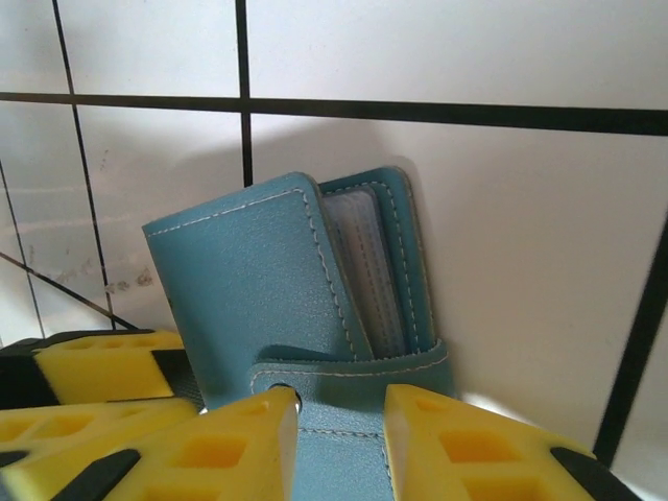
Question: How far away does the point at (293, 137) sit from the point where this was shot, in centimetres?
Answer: It's 10.7 cm away.

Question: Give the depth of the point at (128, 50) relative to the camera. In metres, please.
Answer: The camera is 0.137 m from the point at (128, 50).

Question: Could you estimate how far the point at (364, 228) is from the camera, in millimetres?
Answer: The point at (364, 228) sits about 92 mm away.

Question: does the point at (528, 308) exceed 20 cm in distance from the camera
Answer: no

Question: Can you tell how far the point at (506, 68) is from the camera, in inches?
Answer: 2.9 in.

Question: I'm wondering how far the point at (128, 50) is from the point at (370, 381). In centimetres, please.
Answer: roughly 13.1 cm

